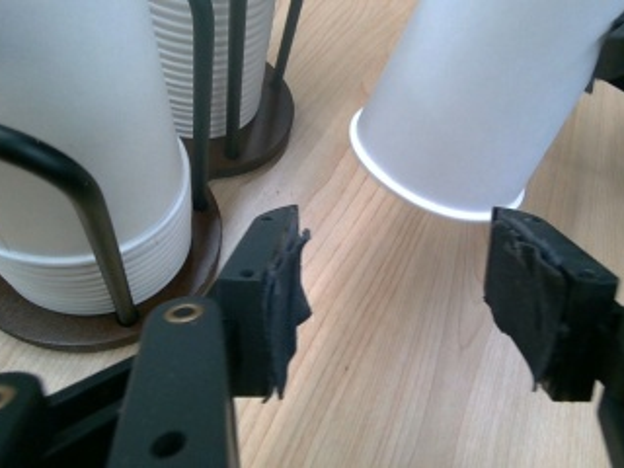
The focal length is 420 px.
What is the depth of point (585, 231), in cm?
30.9
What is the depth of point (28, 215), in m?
0.117
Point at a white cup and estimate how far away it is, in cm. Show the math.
Position in the image: (455, 127)
Opposite edges: (404, 36), (560, 124)
Size in pixels = sqrt((560 - 404)^2 + (124 - 36)^2) = 179 px
Real size ≈ 5.8 cm
Distance from the camera = focal length * real size / size in pixels = 420 * 5.8 / 179 = 13.6 cm
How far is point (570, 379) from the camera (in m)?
0.078
